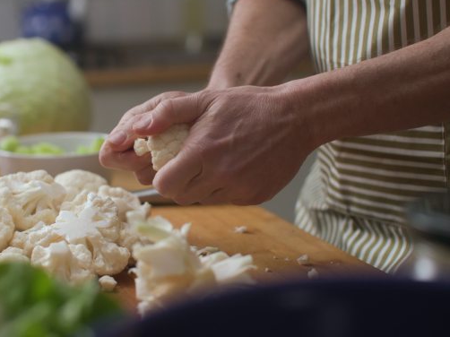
Question: Please estimate the real-world length of the small cauliflower piece at (64, 262), taking its longest visible dimension. (in cm) Format: JSON
Answer: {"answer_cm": 6}

Question: I'm trying to figure out if the green cabbage or the white bowl at (52, 159) is closer to the camera. Which? Format: JSON
Answer: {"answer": "white bowl"}

Question: how far apart the white bowl at (52, 159) and the small cauliflower piece at (64, 262)
(in cm) Format: JSON
Answer: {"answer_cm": 32}

